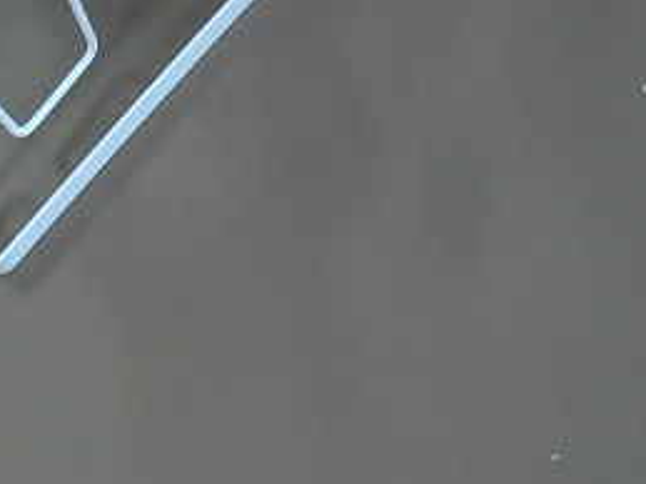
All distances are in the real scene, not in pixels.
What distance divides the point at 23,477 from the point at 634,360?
21.5cm

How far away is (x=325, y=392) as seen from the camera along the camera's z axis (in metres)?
0.400

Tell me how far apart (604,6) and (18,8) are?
0.705ft

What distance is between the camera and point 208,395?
40.2cm

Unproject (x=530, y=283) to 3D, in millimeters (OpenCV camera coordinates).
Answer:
(72, 14, 406)

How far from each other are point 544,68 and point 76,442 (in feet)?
0.698

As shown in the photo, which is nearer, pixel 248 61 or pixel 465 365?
pixel 465 365

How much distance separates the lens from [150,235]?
1.366 ft

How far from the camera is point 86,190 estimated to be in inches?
16.59

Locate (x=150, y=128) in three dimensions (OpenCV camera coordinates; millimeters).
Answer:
(-63, -41, 425)

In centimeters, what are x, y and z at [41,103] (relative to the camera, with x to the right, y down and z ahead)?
(-10.4, -5.1, 42.9)

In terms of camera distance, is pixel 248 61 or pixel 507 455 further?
pixel 248 61

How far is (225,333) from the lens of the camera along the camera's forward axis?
0.407 m

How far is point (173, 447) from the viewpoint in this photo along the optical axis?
39.9 cm

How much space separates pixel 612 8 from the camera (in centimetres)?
42.6

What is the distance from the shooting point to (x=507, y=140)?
1.369ft

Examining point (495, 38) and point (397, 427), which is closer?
point (397, 427)

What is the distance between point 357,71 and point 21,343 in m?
0.156

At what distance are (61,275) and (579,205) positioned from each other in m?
0.185

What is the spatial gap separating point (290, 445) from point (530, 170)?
5.03 inches

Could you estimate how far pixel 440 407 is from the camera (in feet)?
1.304
